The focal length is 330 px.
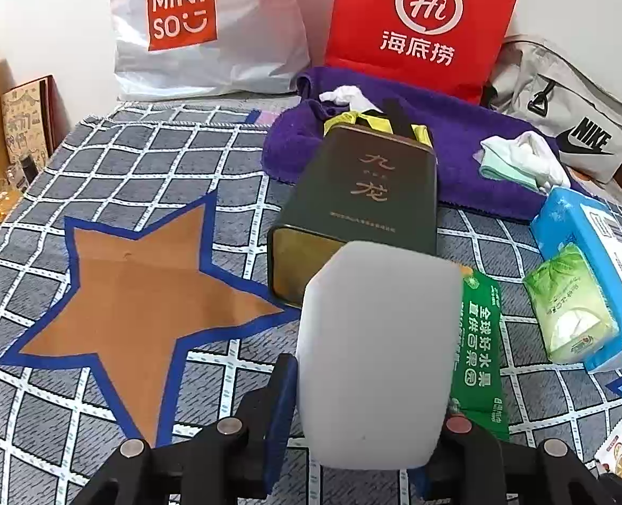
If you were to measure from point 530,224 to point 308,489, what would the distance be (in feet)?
0.956

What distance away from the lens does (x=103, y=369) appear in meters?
0.145

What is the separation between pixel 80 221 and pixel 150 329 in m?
0.120

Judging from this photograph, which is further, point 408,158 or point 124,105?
point 124,105

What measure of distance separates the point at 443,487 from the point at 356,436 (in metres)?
0.025

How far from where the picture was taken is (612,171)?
39.4 centimetres

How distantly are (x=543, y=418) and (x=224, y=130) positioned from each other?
36.2 centimetres

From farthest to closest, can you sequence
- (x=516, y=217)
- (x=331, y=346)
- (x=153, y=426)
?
(x=516, y=217) → (x=153, y=426) → (x=331, y=346)

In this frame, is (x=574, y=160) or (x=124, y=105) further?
(x=574, y=160)

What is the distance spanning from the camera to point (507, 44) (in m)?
0.361

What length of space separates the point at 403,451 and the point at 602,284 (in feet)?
0.700

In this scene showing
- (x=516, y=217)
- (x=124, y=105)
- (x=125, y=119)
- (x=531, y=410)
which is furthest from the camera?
(x=124, y=105)

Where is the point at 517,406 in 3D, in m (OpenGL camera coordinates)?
(0.123, -0.091, -0.153)

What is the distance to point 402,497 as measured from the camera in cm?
11.9

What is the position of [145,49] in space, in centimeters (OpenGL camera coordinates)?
(-19.5, 23.6, -29.2)

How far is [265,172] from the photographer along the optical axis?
25.8cm

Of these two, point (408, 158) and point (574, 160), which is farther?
point (574, 160)

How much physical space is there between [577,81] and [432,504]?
561 millimetres

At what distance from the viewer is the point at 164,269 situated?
0.193 meters

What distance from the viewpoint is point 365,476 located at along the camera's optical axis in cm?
12.5

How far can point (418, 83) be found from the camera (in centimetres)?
38.5

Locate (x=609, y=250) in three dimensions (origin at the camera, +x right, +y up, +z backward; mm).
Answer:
(230, 8, -178)

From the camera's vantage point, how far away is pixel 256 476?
0.060m
